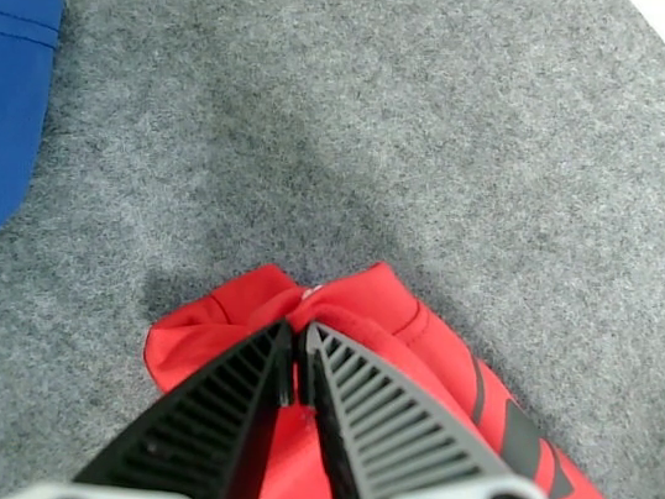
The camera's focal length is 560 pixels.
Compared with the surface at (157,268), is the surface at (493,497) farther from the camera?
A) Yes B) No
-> B)
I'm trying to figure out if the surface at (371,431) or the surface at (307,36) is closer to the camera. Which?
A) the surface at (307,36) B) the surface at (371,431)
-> B)
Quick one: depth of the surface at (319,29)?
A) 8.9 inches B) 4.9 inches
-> A)
